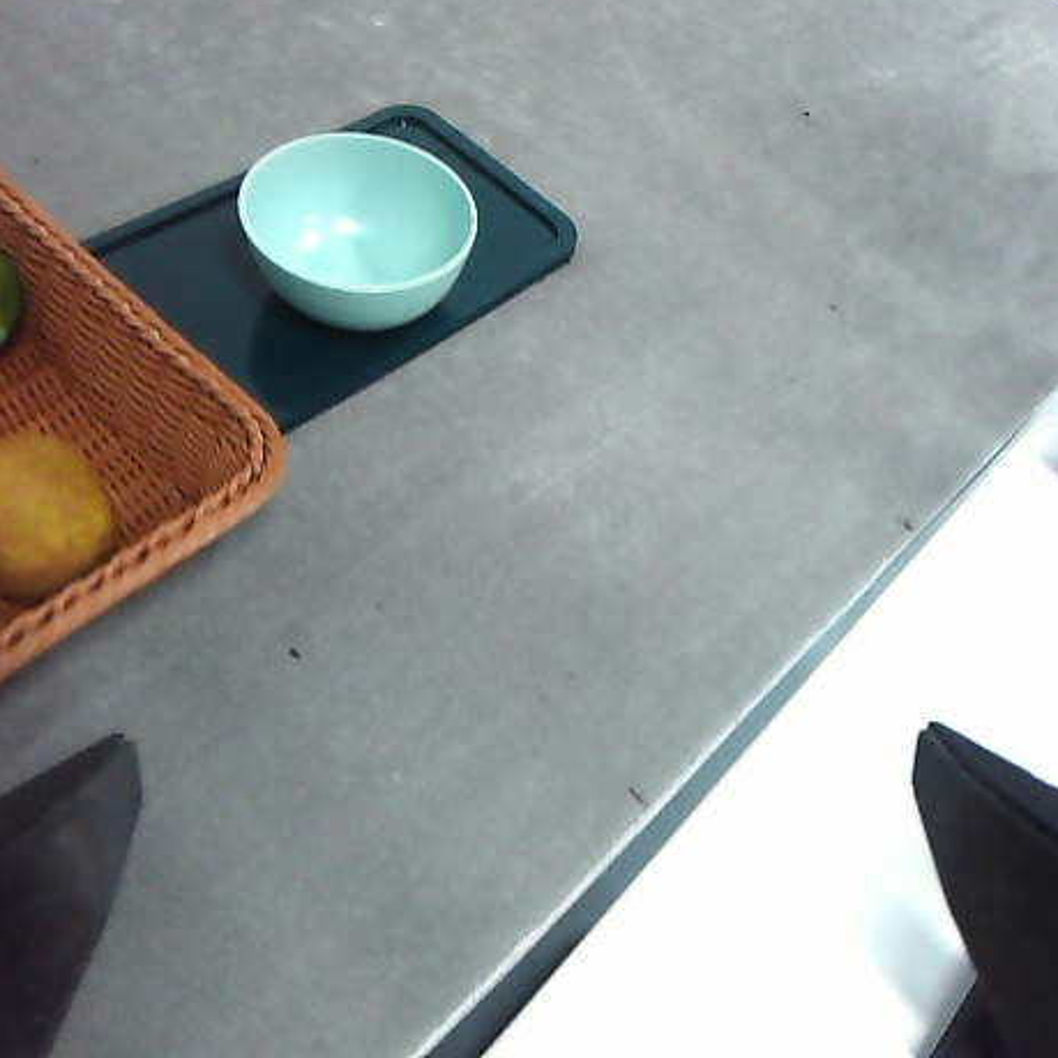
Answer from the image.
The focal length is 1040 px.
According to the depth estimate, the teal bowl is twenty-four inches from the camera.
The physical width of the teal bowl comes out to five inches.
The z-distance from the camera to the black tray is twenty-three inches.
